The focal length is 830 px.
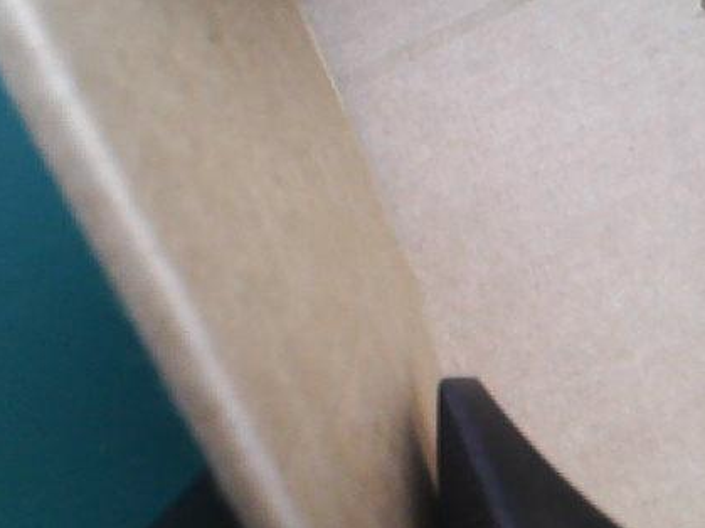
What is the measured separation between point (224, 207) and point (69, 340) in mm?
115

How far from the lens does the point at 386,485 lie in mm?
98

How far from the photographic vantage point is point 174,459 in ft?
0.64

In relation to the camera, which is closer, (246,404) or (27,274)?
(246,404)

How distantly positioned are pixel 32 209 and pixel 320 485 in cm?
12.5

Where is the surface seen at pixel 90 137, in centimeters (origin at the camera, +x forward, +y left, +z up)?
(6.1, 1.9, 0.9)

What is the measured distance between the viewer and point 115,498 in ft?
0.65

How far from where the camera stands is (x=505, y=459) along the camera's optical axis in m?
0.09

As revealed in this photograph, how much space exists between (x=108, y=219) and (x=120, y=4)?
0.02 metres

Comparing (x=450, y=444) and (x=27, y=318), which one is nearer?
(x=450, y=444)

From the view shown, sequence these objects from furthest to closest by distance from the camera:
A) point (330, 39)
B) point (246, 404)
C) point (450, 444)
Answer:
point (330, 39) → point (450, 444) → point (246, 404)

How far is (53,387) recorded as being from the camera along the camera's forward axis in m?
0.19

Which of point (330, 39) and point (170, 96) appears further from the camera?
point (330, 39)

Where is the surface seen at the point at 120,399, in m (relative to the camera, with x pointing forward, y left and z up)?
(0.191, 0.052, -0.031)

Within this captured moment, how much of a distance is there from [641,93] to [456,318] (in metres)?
0.06

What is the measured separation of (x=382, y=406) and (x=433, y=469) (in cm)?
2.1

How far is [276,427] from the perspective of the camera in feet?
0.24

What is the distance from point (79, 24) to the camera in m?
0.07

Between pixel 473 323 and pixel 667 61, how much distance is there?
68mm

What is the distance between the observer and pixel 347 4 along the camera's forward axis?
15.7 cm

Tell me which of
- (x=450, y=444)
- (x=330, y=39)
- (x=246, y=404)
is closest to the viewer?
(x=246, y=404)

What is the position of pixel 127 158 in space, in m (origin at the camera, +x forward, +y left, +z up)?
(0.064, 0.017, 0.008)

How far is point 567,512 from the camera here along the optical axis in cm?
8.2
